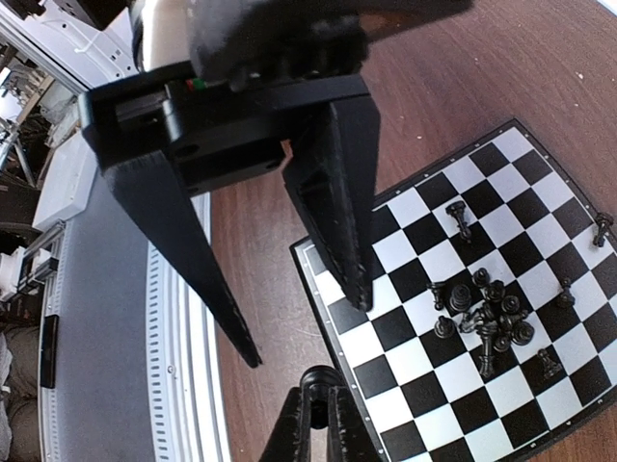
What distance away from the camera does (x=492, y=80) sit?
33.2cm

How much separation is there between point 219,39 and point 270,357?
12.54 inches

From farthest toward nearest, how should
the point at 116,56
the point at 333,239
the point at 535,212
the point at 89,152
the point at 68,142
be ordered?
the point at 68,142
the point at 89,152
the point at 116,56
the point at 535,212
the point at 333,239

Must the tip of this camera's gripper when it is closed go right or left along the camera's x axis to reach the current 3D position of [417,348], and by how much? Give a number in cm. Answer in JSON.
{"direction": "right", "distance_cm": 8.5}

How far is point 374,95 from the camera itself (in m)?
0.398

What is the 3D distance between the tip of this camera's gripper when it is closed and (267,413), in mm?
247

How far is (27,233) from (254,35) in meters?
1.568

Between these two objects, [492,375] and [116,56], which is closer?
[492,375]

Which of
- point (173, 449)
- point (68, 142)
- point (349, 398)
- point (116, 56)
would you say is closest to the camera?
point (349, 398)

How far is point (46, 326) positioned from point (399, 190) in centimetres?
76.0

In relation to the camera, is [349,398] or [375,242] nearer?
[349,398]

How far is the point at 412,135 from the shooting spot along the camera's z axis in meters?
0.349

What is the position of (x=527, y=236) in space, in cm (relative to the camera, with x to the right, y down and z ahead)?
(18.5, 0.7, 24.2)

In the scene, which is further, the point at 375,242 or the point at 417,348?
the point at 375,242

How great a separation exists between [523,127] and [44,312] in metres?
0.954

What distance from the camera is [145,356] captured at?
0.386 m

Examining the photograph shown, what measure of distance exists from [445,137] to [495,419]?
283 mm

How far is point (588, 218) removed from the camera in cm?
21.9

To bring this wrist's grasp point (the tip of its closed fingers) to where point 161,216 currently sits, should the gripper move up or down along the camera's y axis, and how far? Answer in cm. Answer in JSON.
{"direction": "up", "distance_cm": 5.8}

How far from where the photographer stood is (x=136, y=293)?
440 millimetres

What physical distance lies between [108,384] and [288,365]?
1.066ft

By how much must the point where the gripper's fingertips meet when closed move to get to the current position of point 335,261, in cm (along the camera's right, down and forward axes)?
(0.8, -4.1, 4.6)

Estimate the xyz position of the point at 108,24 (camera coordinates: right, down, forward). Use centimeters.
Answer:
(-11.8, -11.8, 13.8)

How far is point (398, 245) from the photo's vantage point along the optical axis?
292 mm

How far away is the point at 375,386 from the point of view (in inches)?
9.87

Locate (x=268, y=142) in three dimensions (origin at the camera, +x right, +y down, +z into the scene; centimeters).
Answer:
(-2.0, -3.8, 14.1)

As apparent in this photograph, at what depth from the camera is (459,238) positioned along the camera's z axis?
0.269 m
